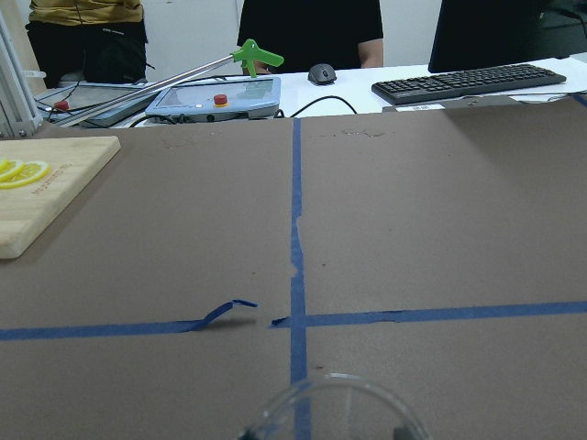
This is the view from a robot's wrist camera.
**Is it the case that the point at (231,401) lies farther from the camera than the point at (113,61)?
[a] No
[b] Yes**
a

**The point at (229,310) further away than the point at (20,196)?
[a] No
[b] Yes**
a

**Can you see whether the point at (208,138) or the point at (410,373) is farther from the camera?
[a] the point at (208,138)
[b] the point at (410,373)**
a

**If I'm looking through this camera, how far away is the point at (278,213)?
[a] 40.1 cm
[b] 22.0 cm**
a

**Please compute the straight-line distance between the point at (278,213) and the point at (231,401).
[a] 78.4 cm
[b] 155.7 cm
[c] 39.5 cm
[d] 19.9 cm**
d

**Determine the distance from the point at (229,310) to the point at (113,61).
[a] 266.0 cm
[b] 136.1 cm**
b

